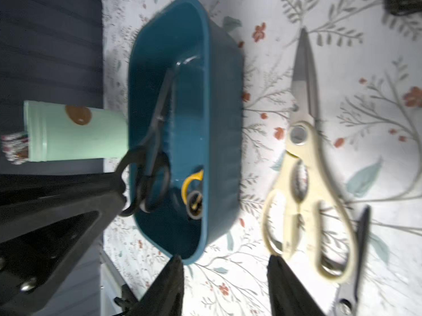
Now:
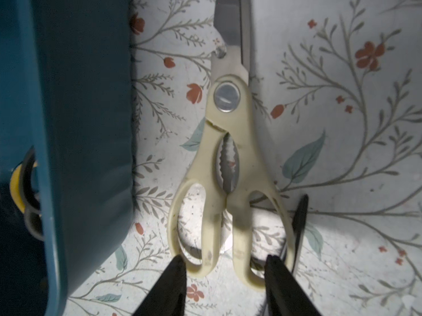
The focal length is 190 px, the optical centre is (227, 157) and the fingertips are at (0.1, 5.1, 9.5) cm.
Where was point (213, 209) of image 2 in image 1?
[290, 213]
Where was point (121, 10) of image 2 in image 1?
[238, 92]
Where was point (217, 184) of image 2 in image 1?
[293, 194]
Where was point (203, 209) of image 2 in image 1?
[284, 212]
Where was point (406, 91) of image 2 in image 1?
out of view
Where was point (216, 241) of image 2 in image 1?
[292, 237]
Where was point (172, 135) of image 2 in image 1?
[265, 160]
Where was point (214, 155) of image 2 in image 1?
[291, 174]
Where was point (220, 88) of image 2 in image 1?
[294, 130]
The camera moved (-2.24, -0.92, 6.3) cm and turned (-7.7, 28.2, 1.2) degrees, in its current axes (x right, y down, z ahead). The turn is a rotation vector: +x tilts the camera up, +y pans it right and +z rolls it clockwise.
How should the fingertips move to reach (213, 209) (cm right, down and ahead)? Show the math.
Match in image 1: (290, 213)
Lens distortion: small, but non-square pixels can throw off triangulation
Depth ~ 12.0 cm
Right of the camera ~ -0.9 cm
Down from the camera ~ 3.1 cm
Offset = (right, down, depth) - fingertips = (-0.9, 3.1, 12.0) - (0.1, 5.1, 9.5) = (-1.0, -2.0, 2.5) cm
If I closed now, would that point be between the fingertips? no
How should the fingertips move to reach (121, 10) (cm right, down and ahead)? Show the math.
Match in image 1: (238, 92)
Lens distortion: small
Corrected for the turn = (238, 92) rotated by (7.7, -28.2, -1.2) degrees = (134, 53)
Parallax in y = 53 - 10 = 43 px
Pixels from centre = 53 - 157 = -104 px
Depth = (focal length * move down - pixels from centre * move ahead) / parallax = (190 * (-0.92) - (-104) * 6.3) / 43 = (-174.8 - (-655.2)) / 43 = 480.4 / 43 = 11.2 cm
Right of the camera ~ -6.3 cm
Down from the camera ~ -8.1 cm
Offset = (right, down, depth) - fingertips = (-6.3, -8.1, 11.2) - (0.1, 5.1, 9.5) = (-6.4, -13.2, 1.7) cm
If I closed now, would that point be between the fingertips? no
